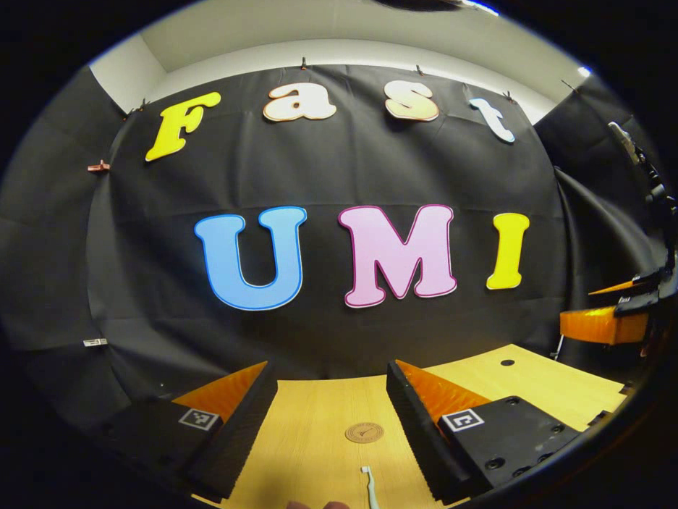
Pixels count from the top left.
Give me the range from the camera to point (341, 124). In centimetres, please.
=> 64.4
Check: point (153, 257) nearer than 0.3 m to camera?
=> nope
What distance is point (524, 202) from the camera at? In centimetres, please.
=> 66.6
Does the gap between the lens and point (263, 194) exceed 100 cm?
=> nope
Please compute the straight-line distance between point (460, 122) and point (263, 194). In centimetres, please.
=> 77.2
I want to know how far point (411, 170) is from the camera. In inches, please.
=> 25.9
